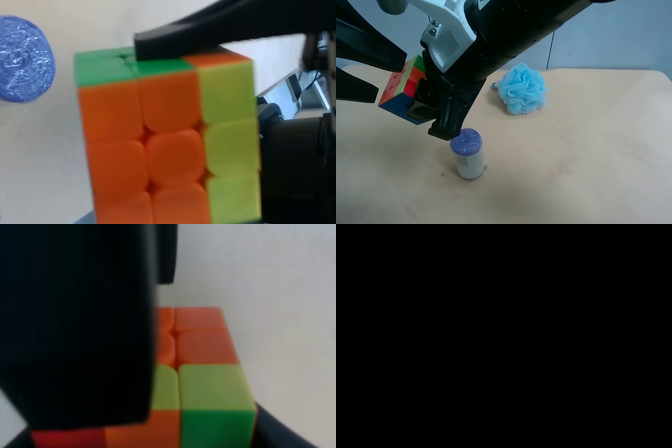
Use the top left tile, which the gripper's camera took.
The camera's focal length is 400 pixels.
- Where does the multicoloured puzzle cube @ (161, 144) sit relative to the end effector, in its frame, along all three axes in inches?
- Right by 0.1 inches / up by 0.1 inches / forward by 0.7 inches
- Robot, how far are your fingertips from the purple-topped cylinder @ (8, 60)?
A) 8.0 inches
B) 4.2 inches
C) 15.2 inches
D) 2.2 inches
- A)
